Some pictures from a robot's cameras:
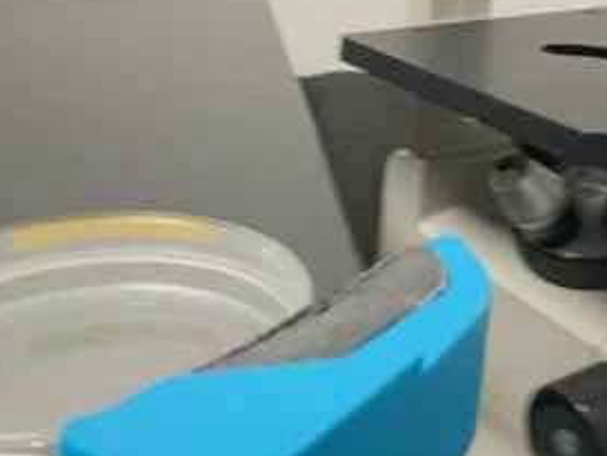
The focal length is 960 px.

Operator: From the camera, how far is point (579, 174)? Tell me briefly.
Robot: Maybe 39.2 centimetres.
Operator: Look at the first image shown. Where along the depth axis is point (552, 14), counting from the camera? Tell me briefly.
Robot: Roughly 46.2 centimetres.
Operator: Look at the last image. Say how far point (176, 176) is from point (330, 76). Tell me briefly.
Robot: Approximately 72.5 centimetres.
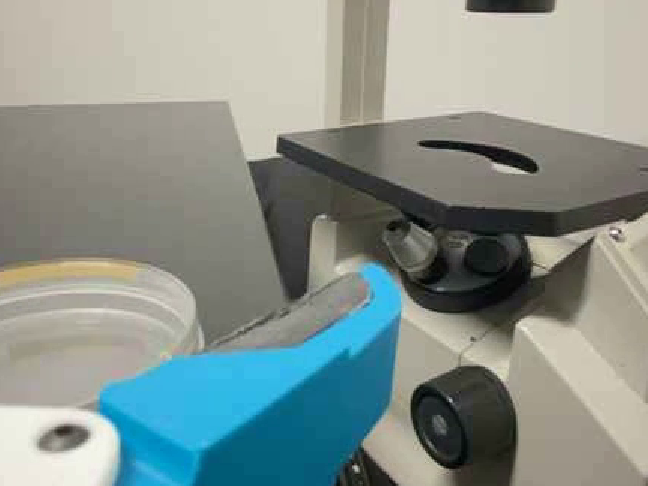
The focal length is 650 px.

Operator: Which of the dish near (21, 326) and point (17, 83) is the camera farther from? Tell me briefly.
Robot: Probably point (17, 83).
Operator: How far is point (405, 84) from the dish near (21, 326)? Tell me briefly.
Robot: approx 90.3 centimetres
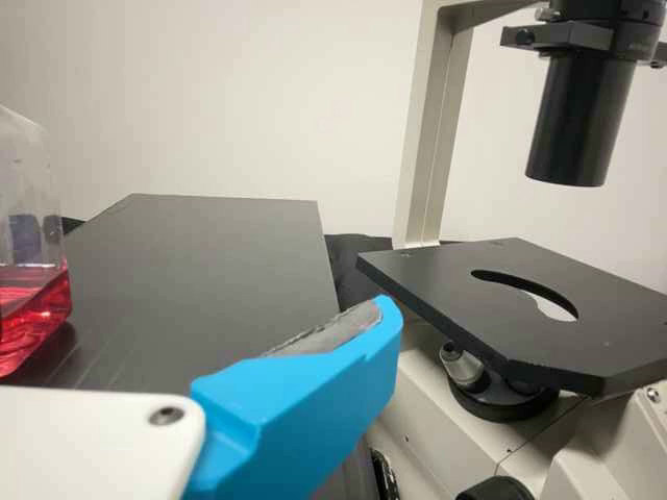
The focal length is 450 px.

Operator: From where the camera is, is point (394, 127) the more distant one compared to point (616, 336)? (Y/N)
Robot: Y
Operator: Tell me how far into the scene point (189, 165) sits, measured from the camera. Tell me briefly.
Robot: About 101.8 centimetres.
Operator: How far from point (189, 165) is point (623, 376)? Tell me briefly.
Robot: Roughly 95.2 centimetres in a straight line.
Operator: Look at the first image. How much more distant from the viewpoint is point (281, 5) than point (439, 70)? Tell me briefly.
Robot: By about 74.2 centimetres.
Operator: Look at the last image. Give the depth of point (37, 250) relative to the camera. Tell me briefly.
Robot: It's 24.3 centimetres away.
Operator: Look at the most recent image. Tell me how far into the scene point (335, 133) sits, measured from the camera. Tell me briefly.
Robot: About 100.6 centimetres.
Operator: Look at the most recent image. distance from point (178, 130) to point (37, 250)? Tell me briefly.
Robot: Straight line: 81.3 centimetres.
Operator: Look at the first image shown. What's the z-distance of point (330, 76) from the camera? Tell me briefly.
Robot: It's roughly 103.6 centimetres from the lens.
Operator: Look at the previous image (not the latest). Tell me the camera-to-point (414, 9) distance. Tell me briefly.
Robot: About 99.5 centimetres from the camera.
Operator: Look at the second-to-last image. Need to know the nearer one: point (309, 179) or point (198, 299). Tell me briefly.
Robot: That would be point (198, 299).
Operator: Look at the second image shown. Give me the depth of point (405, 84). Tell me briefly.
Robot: 104.3 centimetres from the camera.
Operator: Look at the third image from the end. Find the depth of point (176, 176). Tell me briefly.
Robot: Roughly 33.0 centimetres.
